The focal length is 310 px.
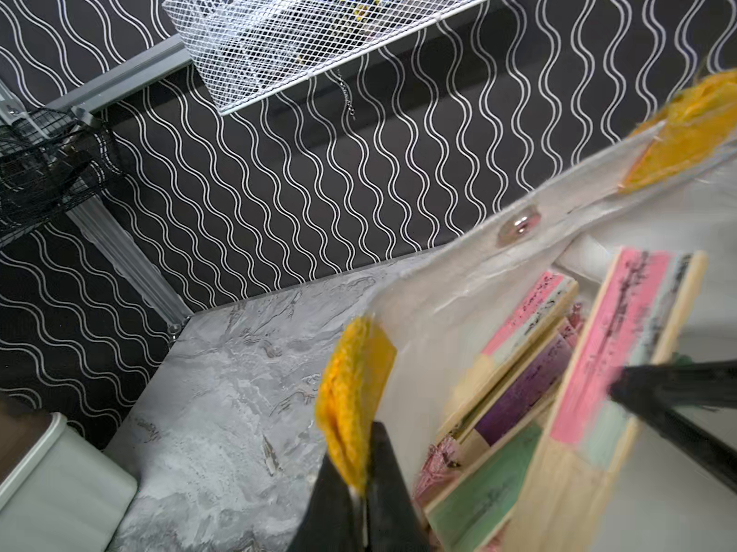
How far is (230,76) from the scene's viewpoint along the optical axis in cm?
31.0

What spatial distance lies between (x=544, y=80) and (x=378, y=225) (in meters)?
0.309

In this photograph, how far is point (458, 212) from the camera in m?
0.523

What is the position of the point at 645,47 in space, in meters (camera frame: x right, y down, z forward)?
(0.357, -0.276, 0.390)

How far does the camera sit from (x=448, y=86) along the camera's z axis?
42.8 centimetres

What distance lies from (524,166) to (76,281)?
0.752 meters

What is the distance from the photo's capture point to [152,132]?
1.583 ft

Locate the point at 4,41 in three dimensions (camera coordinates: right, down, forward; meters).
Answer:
(-0.527, -0.318, 0.420)

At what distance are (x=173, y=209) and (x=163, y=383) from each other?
0.284 metres

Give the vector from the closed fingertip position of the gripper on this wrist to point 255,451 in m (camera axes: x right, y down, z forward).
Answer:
(-0.130, 0.144, 0.268)

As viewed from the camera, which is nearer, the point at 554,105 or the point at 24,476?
the point at 24,476

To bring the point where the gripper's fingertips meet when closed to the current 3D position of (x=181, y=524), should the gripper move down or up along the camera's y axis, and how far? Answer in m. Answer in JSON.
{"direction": "down", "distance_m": 0.197}

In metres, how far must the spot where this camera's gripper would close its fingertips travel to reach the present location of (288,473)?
0.291

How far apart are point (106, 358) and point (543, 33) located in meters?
0.817

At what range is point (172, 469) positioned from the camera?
38.3 cm

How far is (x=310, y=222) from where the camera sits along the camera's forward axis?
0.556 m

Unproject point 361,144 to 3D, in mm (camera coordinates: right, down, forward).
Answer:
(-12, -194, 477)

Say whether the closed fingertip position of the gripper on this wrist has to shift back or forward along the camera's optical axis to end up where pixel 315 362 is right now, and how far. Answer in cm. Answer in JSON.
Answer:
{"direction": "forward", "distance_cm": 33.7}

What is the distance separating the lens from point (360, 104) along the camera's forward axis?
447 millimetres

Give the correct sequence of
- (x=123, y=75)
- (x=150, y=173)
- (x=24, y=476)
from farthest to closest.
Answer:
1. (x=150, y=173)
2. (x=123, y=75)
3. (x=24, y=476)

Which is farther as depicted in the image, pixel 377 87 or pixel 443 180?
pixel 443 180

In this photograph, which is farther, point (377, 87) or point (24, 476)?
point (377, 87)

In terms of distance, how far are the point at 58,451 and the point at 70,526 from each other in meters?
0.069

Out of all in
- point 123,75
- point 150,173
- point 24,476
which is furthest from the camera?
point 150,173

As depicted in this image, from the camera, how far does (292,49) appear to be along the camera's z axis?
29.3 centimetres

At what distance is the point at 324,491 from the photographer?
0.067 m

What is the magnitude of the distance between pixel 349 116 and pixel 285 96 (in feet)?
0.325
